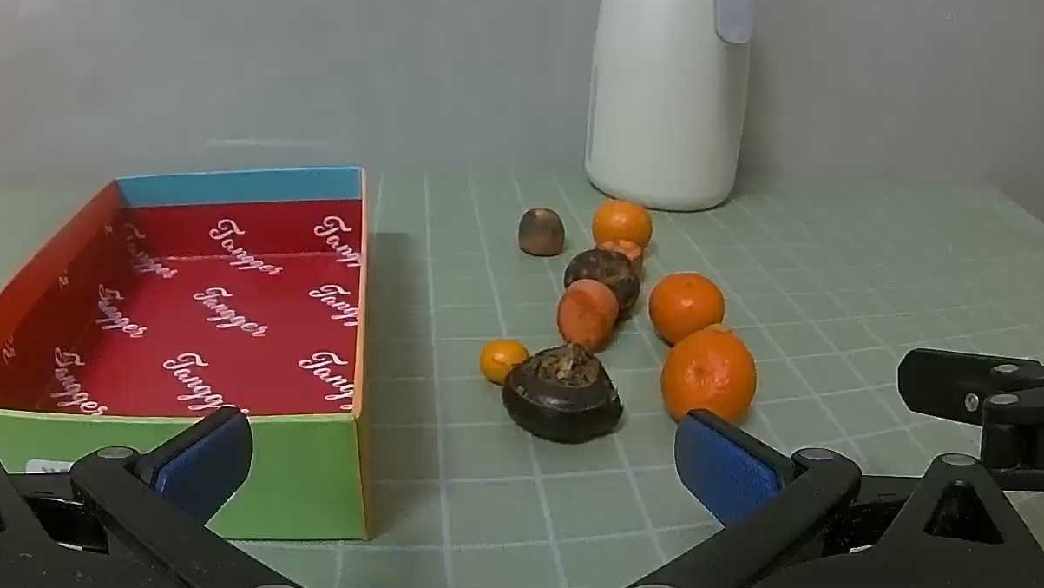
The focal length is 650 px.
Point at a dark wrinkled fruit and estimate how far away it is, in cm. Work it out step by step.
Pixel: (560, 393)
Edge pixels: (514, 422), (607, 375)
Size in the image = sqrt((607 - 514)^2 + (422 - 375)^2) = 104 px
True size: about 4.4 cm
Distance = focal length * true size / size in the image = 650 * 4.4 / 104 = 27.5 cm
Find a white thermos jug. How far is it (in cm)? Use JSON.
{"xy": [671, 63], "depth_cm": 45.0}
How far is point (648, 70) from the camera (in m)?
0.459
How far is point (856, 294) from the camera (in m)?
0.382
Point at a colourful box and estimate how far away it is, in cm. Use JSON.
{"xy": [179, 299], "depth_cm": 35.5}
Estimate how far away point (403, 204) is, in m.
0.500
